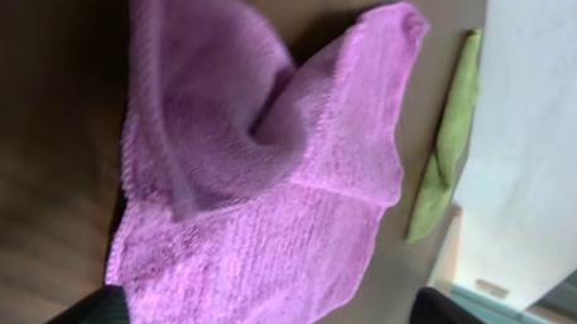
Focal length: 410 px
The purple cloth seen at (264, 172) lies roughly 43mm from the fingertips.
